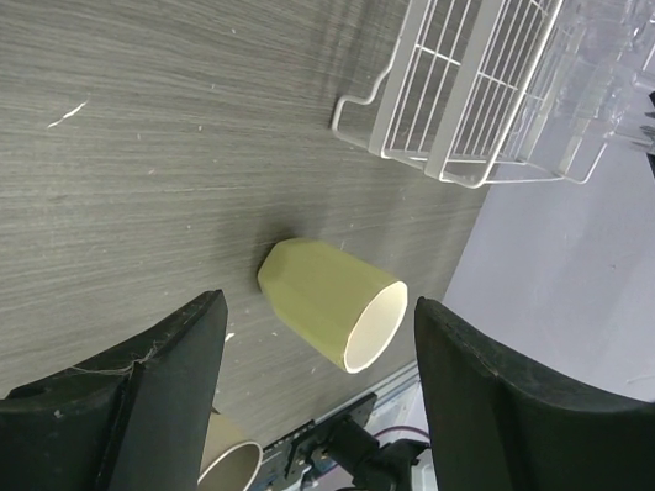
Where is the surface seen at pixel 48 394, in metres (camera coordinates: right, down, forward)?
(-0.041, 0.022, 0.069)

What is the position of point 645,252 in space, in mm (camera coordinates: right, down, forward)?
(475, 10, 713)

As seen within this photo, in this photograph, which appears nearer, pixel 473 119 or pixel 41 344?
pixel 41 344

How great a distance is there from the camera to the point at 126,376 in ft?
0.264

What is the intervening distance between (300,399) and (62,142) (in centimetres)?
43.3

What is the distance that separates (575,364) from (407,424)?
14.55 inches

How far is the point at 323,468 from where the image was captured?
720 mm

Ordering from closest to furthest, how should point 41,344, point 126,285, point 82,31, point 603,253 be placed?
point 82,31, point 41,344, point 126,285, point 603,253

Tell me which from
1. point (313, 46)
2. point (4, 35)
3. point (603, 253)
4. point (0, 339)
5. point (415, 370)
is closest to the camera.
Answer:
point (4, 35)

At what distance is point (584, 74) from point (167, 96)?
0.526 metres

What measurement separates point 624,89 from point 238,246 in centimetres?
49.9

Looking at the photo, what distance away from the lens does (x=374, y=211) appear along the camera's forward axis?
52.8 centimetres

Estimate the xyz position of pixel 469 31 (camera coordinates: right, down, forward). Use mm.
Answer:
(152, -229, 514)

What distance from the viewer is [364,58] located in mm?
404

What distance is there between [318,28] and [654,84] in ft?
1.907

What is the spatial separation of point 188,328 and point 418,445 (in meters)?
0.627

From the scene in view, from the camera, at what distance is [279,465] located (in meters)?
0.622

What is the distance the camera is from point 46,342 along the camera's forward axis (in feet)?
0.956

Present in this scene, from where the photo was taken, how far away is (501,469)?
0.252 feet

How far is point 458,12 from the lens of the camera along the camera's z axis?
18.91 inches

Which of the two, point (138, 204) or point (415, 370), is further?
point (415, 370)

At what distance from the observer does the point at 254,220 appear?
388 mm

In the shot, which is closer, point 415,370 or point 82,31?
point 82,31
